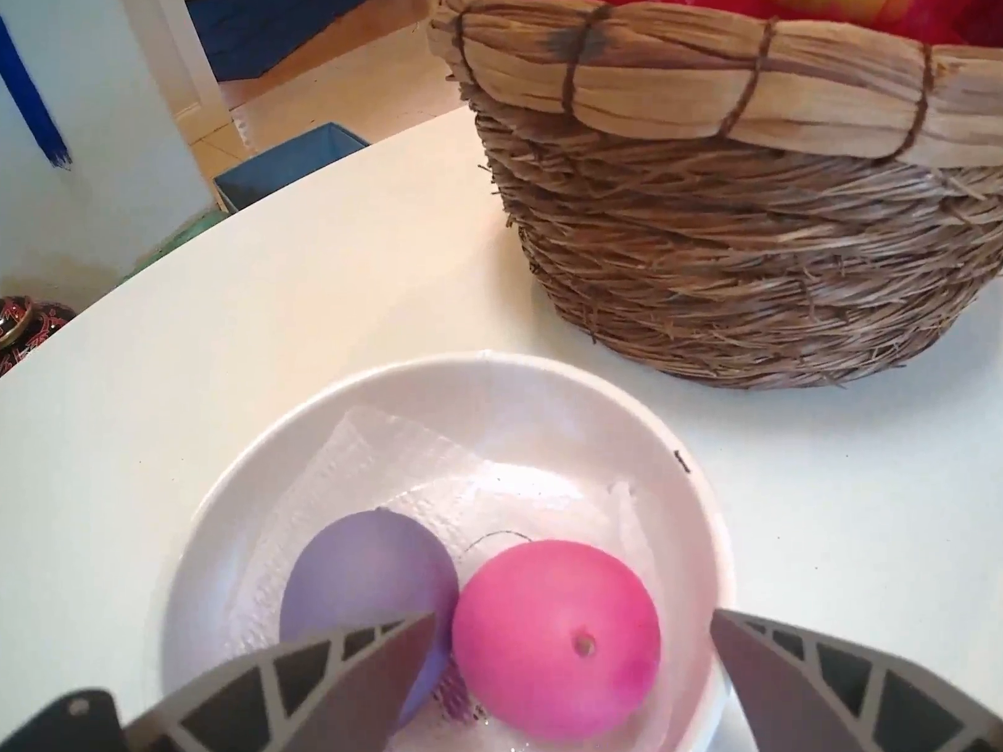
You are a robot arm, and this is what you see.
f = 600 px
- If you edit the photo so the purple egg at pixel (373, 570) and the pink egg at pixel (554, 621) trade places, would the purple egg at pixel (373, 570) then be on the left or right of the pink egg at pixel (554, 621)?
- Right.
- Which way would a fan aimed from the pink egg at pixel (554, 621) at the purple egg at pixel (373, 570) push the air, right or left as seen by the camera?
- Left.
